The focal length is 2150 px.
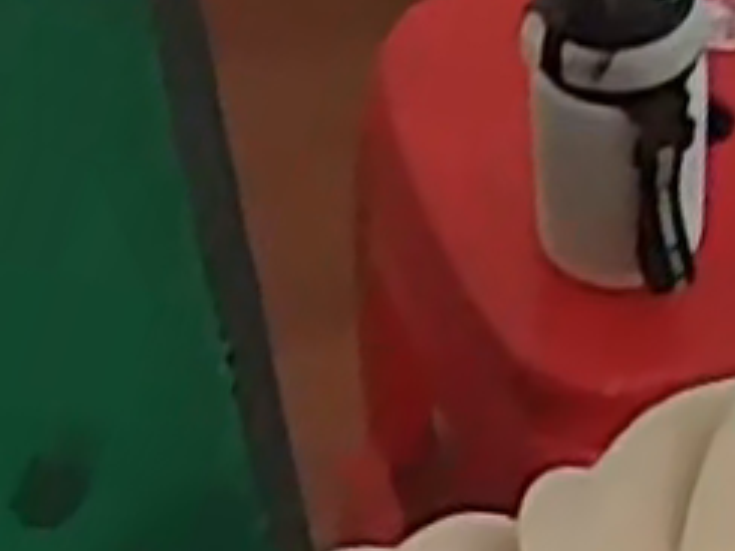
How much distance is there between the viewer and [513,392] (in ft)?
3.46

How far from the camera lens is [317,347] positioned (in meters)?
1.35

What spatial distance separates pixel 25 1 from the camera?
662mm

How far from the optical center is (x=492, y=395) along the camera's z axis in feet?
3.54

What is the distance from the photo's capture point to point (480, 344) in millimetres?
1033

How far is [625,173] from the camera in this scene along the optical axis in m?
0.89

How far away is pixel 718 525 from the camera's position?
34.3 cm

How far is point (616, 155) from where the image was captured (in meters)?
0.88

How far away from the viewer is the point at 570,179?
90.1cm
